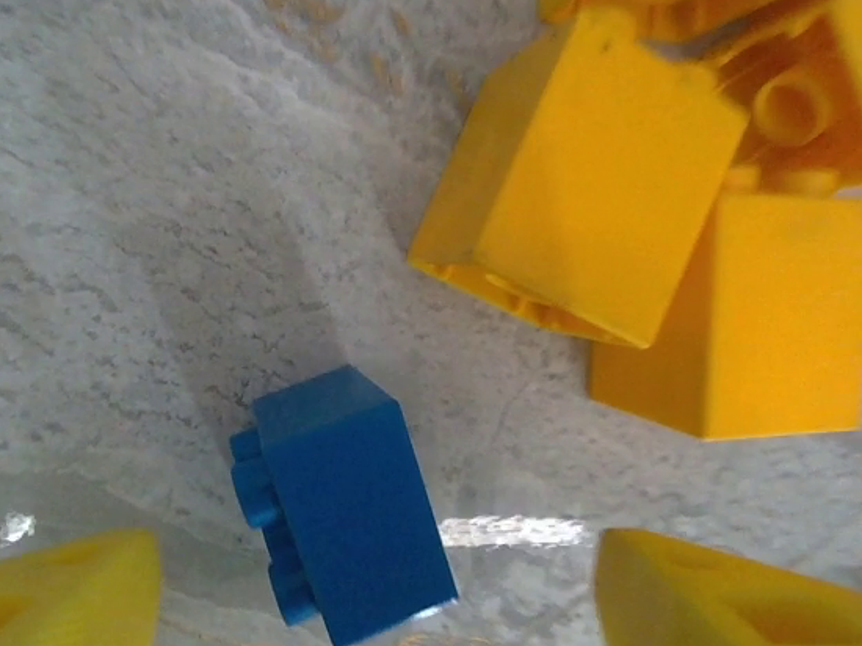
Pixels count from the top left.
**Question:** Of the small blue brick at (x=326, y=479) or the yellow lego at (x=596, y=149), which would a right-moving sweep hit last?
**Answer:** the yellow lego

**Question:** If the photo were rotated 180 degrees, would the small blue brick at (x=326, y=479) be to the right or left of the yellow lego at (x=596, y=149)?
**Answer:** right

